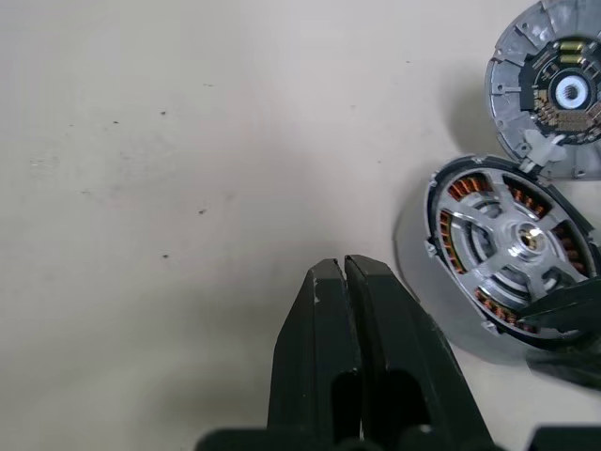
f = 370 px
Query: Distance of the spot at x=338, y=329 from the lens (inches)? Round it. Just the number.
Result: 3
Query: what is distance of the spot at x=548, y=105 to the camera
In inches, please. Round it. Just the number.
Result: 6
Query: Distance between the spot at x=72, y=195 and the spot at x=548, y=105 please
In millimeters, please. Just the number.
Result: 189
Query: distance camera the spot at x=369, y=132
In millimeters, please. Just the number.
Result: 166
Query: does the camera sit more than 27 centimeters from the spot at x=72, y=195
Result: no
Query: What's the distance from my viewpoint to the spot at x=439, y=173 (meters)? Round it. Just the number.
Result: 0.14
